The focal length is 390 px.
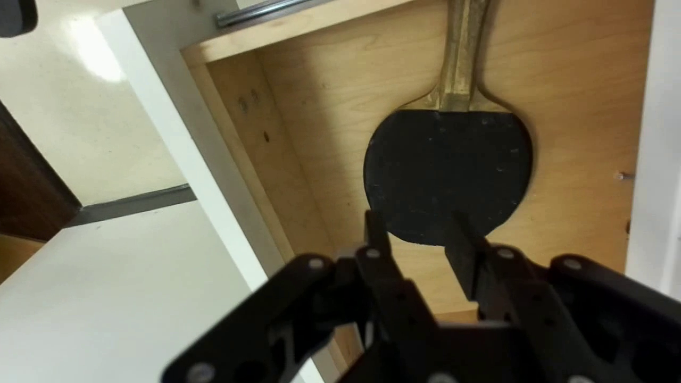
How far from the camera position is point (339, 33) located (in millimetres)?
321

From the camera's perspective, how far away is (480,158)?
0.357 meters

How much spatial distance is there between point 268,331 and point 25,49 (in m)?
1.323

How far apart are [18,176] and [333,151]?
1.471 m

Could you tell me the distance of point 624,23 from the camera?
29.5cm

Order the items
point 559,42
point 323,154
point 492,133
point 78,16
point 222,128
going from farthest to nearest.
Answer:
point 78,16
point 323,154
point 492,133
point 559,42
point 222,128

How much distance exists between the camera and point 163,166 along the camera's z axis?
3.983 ft

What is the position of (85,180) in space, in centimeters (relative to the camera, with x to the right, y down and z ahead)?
(-83.0, -4.0, 125.7)

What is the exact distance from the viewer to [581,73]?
1.042 feet

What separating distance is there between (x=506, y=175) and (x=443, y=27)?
147 mm

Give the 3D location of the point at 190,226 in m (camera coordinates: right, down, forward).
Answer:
(-0.414, 0.090, 1.054)

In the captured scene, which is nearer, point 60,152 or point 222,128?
point 222,128

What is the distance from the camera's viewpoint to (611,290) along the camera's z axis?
0.106 metres

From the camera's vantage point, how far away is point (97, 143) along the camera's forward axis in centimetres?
117.9

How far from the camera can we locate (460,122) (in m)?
0.339

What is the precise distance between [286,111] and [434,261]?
23.6 cm

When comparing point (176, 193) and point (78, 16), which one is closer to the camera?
point (78, 16)

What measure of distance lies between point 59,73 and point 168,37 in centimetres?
109.0

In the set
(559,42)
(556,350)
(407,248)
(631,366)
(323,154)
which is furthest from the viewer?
(407,248)

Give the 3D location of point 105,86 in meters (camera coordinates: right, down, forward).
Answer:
(-0.658, -0.295, 1.080)

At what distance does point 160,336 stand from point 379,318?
80.4cm

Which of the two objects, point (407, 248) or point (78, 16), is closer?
point (407, 248)

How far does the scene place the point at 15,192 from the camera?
138.5 centimetres
